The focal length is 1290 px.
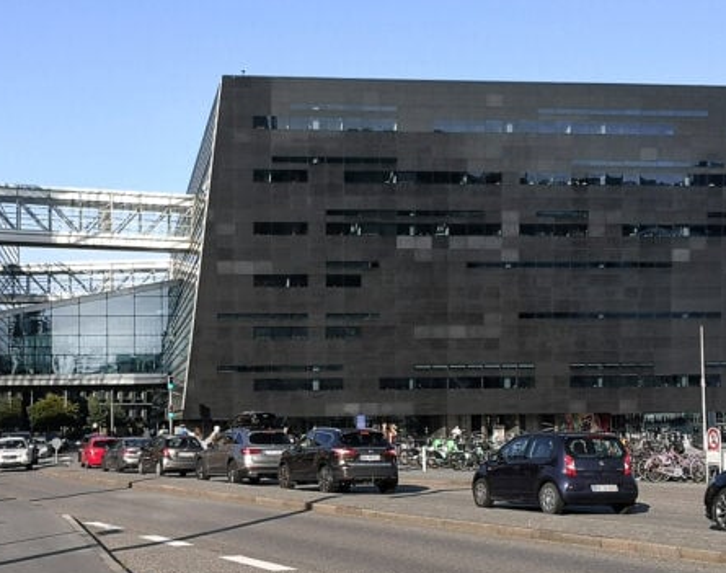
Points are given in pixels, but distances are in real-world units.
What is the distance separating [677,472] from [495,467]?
1346 cm

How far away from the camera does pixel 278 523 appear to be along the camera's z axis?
24632 millimetres

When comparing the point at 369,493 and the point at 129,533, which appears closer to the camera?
the point at 129,533

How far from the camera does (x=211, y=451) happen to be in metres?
43.7

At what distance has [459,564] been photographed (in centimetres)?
1654

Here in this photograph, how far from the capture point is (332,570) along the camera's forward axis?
16.0 metres

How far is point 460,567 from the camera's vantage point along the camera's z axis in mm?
16121

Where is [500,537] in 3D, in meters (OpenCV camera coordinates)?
(2.21, 4.05, 20.64)

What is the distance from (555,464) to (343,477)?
960cm

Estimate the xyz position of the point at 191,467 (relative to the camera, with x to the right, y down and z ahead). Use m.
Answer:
(-6.54, 6.93, 49.36)

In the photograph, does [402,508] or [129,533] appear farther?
[402,508]

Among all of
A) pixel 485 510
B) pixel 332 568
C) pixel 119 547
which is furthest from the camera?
pixel 485 510

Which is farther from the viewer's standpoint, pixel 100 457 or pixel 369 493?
pixel 100 457

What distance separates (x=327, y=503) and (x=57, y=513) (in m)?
5.78

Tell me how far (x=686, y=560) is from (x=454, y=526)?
6.24 meters

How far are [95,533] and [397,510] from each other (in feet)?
21.1

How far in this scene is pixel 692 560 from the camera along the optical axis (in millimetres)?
16299

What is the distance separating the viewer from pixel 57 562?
1698cm

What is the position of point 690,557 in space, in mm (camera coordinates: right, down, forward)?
(4213, 3481, 16409)

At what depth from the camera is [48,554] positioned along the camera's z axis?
18.2m

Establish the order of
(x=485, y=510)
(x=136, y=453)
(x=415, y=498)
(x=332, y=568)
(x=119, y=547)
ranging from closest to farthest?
(x=332, y=568) < (x=119, y=547) < (x=485, y=510) < (x=415, y=498) < (x=136, y=453)

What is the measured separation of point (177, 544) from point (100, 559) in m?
3.06

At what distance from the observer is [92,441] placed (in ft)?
209
